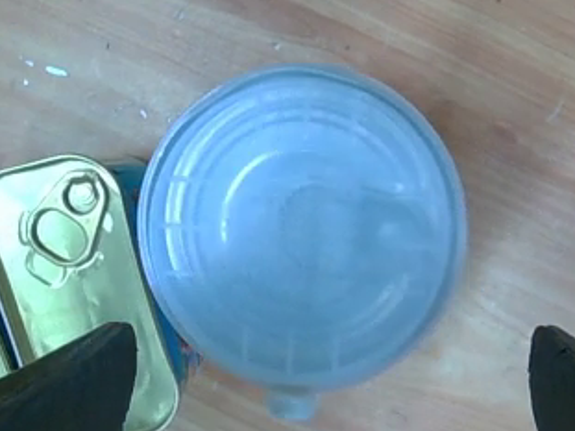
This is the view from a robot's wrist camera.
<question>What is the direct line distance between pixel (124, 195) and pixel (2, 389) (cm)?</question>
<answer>14.3 centimeters</answer>
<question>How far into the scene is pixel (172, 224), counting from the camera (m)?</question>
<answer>0.148 meters</answer>
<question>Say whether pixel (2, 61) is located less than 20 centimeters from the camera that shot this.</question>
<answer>nope</answer>
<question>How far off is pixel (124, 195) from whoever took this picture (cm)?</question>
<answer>25.0 centimeters</answer>
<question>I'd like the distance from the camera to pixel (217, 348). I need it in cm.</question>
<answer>14.8 centimeters</answer>
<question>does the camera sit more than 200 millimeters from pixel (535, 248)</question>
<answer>yep</answer>
